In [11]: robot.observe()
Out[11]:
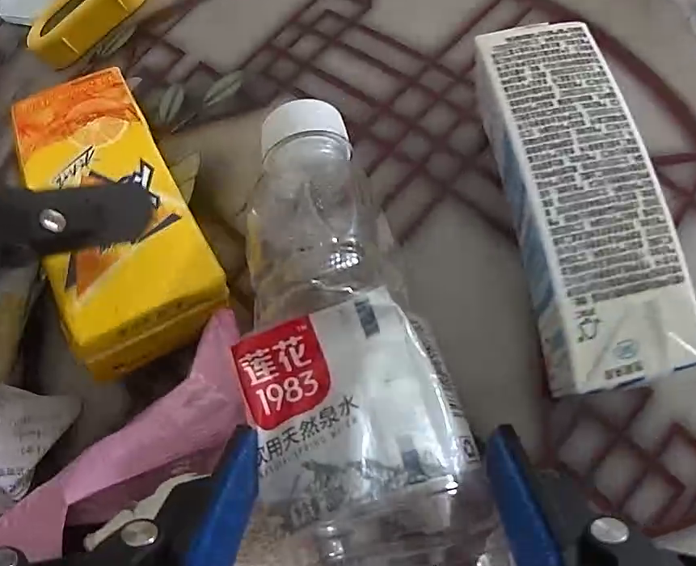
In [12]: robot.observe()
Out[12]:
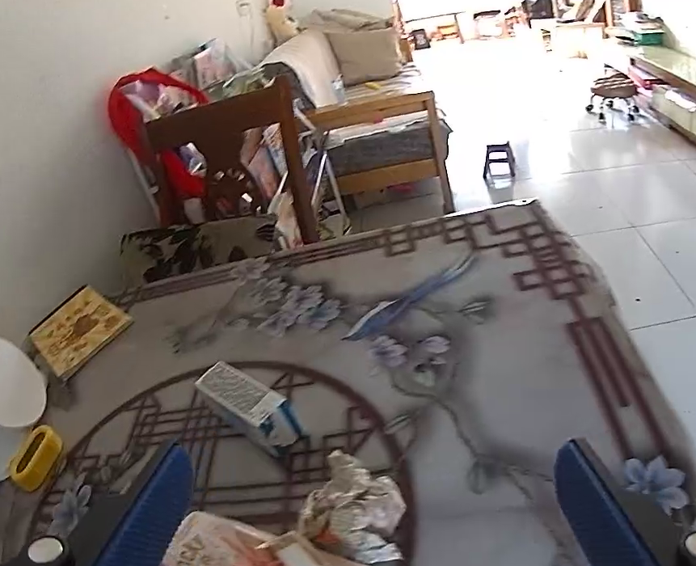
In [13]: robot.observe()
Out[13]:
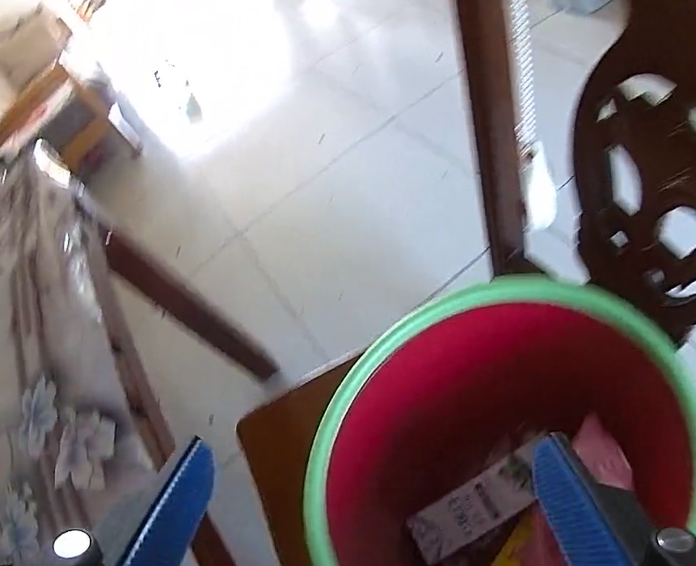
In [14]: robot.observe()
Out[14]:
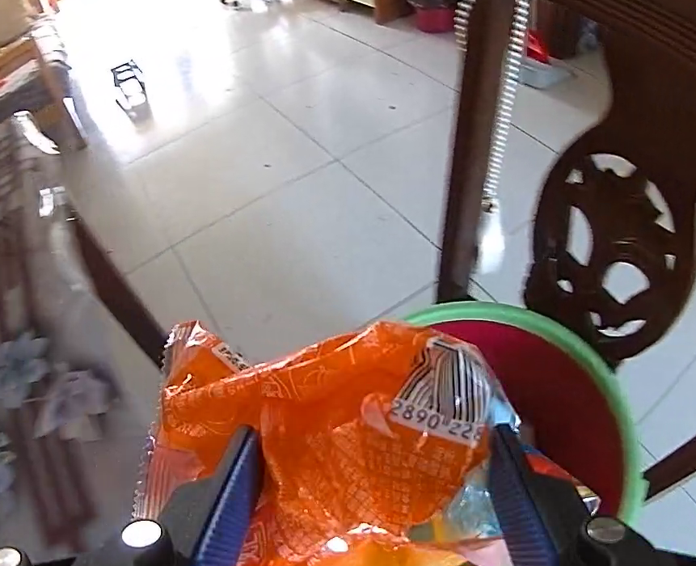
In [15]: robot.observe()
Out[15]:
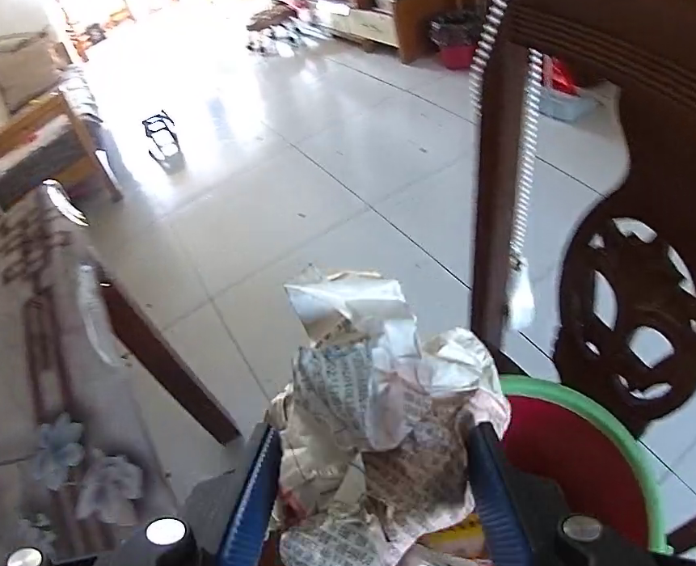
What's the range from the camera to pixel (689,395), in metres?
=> roughly 0.298 m
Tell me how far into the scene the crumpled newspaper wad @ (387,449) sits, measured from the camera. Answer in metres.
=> roughly 0.100 m
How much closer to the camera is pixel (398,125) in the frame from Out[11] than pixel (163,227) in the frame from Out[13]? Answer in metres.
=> 1.468 m
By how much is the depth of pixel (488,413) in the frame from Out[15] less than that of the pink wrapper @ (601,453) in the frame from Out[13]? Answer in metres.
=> 0.239 m
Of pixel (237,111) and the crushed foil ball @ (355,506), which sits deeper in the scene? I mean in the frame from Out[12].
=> pixel (237,111)
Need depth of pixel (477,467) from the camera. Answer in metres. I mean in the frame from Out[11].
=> roughly 0.113 m
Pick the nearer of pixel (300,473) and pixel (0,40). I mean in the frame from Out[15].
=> pixel (300,473)
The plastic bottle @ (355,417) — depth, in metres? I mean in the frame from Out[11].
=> roughly 0.117 m
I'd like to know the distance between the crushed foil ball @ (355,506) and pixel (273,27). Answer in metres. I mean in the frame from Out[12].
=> roughly 3.150 m
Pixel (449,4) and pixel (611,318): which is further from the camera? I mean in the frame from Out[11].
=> pixel (449,4)
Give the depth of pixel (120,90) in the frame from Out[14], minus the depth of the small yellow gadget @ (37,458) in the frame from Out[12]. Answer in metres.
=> 1.765 m
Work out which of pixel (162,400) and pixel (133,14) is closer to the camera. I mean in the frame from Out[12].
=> pixel (162,400)
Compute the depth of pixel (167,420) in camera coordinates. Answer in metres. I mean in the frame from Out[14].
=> roughly 0.126 m
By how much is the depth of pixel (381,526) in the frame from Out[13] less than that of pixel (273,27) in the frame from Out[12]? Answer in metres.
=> 2.513 m
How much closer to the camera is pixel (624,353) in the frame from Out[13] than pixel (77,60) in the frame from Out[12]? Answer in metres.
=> 0.737 m
